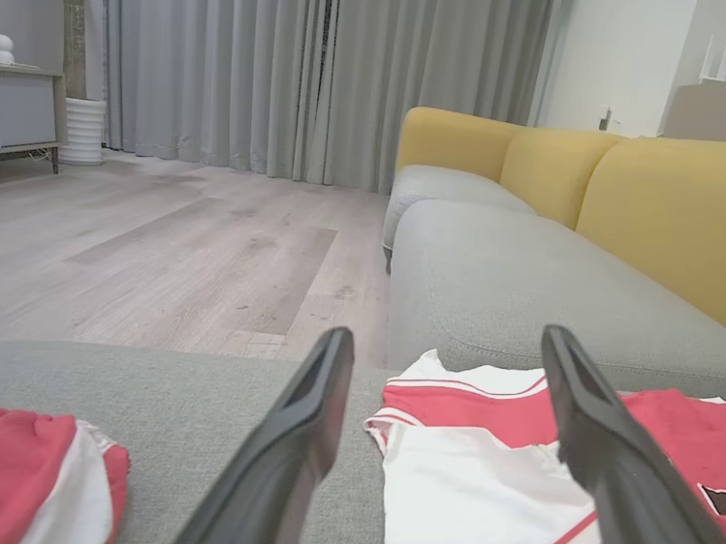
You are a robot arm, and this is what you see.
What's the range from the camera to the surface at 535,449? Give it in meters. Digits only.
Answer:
0.275
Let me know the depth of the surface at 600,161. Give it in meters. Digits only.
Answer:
1.520
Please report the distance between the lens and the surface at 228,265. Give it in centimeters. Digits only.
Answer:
172.3
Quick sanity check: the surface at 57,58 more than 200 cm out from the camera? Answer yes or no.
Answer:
yes
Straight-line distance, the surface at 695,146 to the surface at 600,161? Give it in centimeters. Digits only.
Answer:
45.8
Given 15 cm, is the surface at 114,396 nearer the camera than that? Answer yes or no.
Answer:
no
